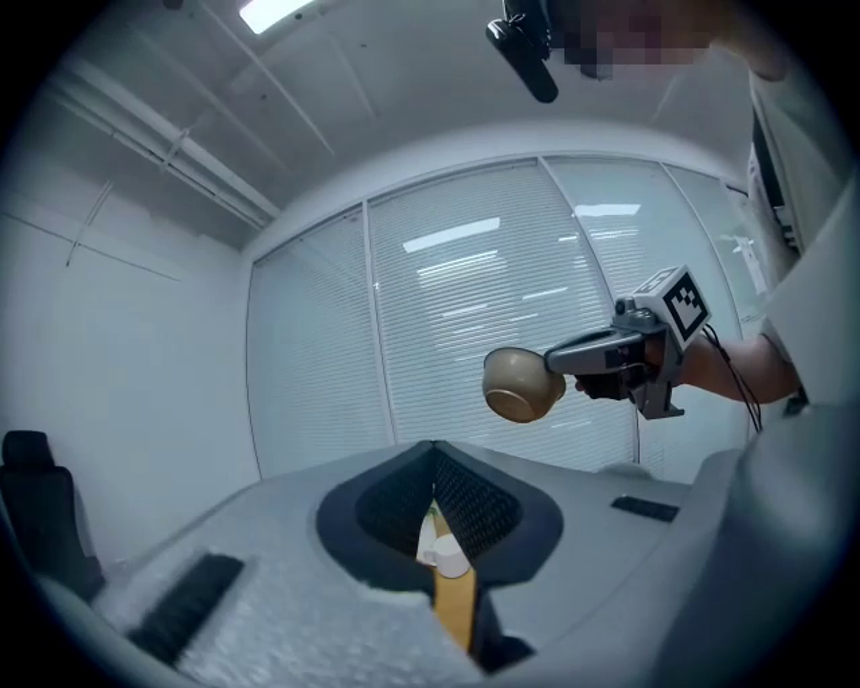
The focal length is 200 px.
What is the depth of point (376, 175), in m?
1.14
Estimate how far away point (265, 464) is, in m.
1.03
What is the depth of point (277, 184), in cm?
145.1
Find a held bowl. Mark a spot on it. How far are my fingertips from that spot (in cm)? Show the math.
Where the fingertips would meet: pixel (444, 435), depth ≈ 11.0 cm
Held bowl: pixel (522, 383), depth ≈ 20.1 cm
Ahead = object depth - fingertip depth = 20.1 - 11.0 = 9.1 cm
Right of the fingertips ≈ 8.8 cm
Down from the fingertips ≈ -1.0 cm
Straight-line distance = √(ahead² + right² + down²) = √(9.1² + 8.8² + (-1.0)²) = 12.7 cm
